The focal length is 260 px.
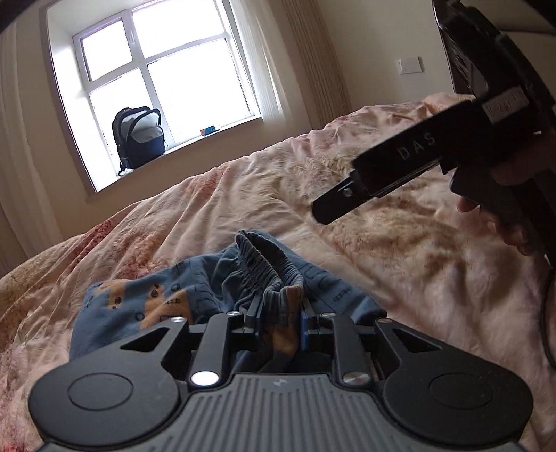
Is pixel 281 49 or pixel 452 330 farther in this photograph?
pixel 281 49

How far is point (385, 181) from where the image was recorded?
0.12 meters

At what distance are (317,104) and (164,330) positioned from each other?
1694mm

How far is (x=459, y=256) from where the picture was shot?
0.531 feet

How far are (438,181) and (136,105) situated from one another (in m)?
2.35

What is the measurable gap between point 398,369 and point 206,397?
51 millimetres

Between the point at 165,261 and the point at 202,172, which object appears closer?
the point at 165,261

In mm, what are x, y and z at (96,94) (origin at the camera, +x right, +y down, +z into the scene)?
(-1642, -1301, 1550)

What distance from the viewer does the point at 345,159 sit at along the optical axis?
14.59 inches

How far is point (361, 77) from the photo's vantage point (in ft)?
4.32

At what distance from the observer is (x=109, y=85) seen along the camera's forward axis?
62.29 inches

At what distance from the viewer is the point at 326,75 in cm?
141.9

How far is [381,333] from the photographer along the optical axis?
0.266 ft

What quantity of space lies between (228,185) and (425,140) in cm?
34.6

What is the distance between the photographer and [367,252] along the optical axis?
0.660 feet

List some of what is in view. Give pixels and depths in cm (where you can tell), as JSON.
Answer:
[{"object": "window sill", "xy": [184, 145]}, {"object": "backpack", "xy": [138, 138], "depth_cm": 137.3}]

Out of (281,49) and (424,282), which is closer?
(424,282)

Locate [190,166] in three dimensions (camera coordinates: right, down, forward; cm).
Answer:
(-57.8, -47.4, 151.7)
